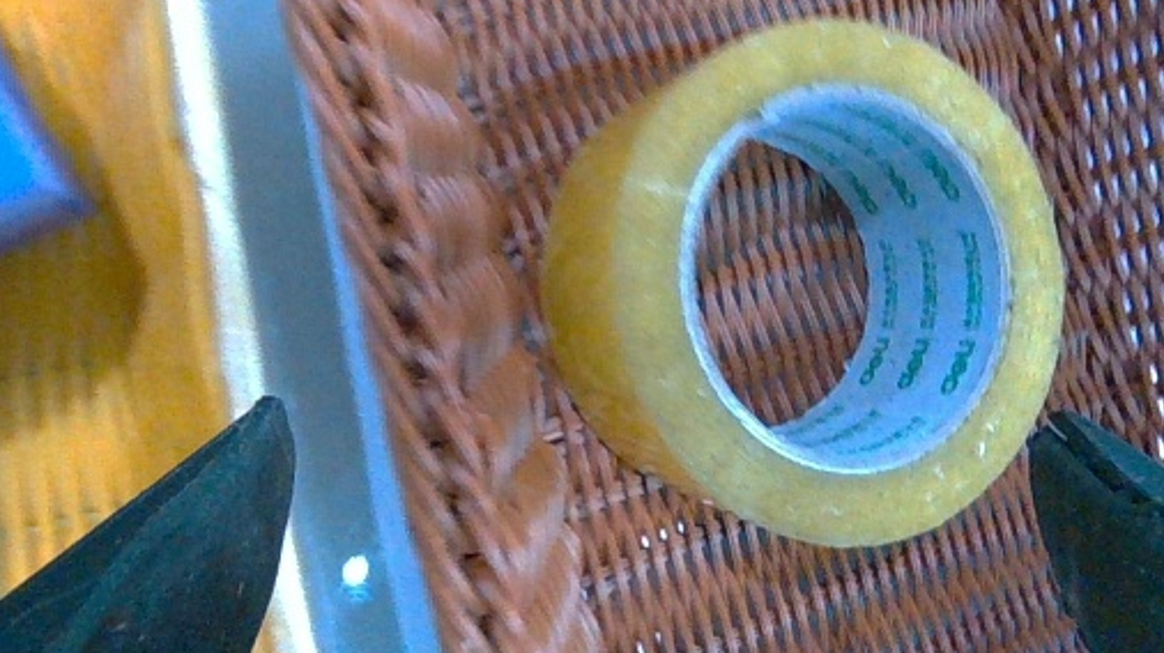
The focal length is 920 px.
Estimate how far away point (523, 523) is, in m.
0.177
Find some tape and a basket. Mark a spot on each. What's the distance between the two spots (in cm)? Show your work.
Tape: at (631, 293), depth ≈ 17.8 cm
Basket: at (408, 26), depth ≈ 19.5 cm
Gap in the image plane ≈ 7.3 cm
Depth gap = 19.5 − 17.8 = 1.7 cm
Distance = √(gap in the image plane² + depth gap²) = √(7.3² + 1.7²) = 7.5 cm
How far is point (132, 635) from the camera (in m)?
0.070
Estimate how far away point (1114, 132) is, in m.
0.261
